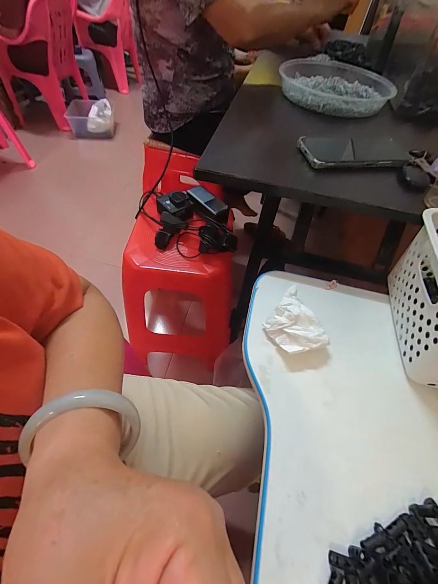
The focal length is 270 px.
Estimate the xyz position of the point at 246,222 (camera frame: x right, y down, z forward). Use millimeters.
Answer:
(144, -366, 1401)

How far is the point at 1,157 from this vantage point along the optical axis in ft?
6.212

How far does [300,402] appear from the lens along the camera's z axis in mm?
289

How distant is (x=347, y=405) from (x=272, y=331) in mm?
113

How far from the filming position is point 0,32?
5.936 feet

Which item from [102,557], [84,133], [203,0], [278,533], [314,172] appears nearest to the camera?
[102,557]

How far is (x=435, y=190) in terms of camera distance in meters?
0.366

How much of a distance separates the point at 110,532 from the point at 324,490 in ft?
0.733

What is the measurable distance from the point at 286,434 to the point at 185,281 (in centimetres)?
43.5

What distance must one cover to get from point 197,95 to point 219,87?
78 mm

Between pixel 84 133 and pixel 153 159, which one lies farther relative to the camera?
pixel 84 133

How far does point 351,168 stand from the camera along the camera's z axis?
1.302 ft

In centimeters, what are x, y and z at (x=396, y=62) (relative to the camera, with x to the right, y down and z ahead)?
(57.6, -74.3, 86.0)

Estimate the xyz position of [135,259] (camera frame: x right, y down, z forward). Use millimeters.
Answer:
(-201, -79, 644)

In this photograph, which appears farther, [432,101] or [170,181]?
[170,181]

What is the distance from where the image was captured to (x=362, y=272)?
598mm

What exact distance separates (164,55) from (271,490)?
106.0cm

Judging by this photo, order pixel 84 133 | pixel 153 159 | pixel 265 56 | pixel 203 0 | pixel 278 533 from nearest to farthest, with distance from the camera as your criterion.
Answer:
pixel 278 533 → pixel 203 0 → pixel 265 56 → pixel 153 159 → pixel 84 133

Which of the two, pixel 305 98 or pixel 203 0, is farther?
pixel 203 0

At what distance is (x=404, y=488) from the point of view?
0.249 meters

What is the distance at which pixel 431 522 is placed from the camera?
0.232 meters

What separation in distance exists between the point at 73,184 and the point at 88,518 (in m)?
2.658

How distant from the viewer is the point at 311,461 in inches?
10.14
